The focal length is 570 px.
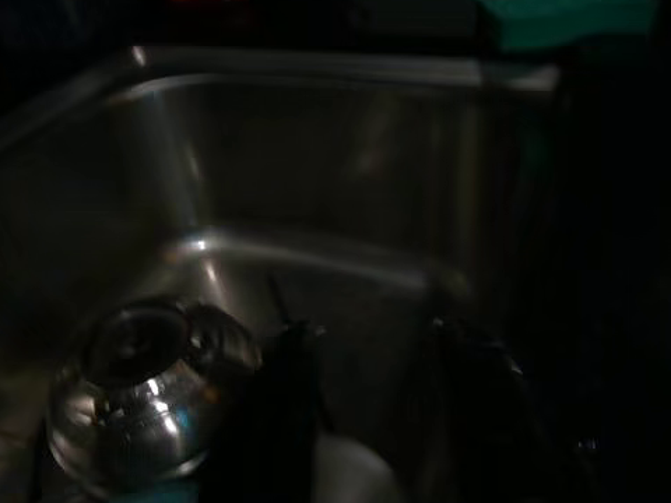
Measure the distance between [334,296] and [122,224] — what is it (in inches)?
8.03

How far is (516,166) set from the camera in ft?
1.38

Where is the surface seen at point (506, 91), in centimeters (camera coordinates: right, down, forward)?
(12.2, -11.4, 40.2)

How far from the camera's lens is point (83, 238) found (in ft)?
1.57

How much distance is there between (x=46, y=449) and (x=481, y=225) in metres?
0.39

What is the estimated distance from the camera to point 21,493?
0.41 meters

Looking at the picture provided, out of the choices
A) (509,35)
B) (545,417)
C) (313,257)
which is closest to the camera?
(545,417)

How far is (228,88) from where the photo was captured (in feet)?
1.60

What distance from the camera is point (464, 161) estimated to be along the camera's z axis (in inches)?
17.61

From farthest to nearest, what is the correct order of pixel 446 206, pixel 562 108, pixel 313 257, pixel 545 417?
pixel 313 257
pixel 446 206
pixel 562 108
pixel 545 417

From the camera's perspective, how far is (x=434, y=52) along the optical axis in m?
0.44

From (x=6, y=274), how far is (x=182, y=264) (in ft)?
0.54

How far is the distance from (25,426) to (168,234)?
8.01 inches

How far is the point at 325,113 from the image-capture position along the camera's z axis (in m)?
0.47

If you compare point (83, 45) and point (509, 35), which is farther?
point (83, 45)

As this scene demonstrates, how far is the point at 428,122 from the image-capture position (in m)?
0.44

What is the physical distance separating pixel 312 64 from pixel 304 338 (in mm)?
404

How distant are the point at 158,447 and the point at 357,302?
21.2 centimetres

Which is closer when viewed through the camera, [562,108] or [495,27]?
[562,108]

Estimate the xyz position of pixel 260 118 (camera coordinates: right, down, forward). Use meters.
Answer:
(-0.065, -0.117, 0.493)

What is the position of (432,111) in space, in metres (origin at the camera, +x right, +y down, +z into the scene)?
(0.075, -0.108, 0.433)

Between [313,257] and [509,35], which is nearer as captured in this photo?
[509,35]

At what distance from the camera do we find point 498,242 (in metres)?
0.47
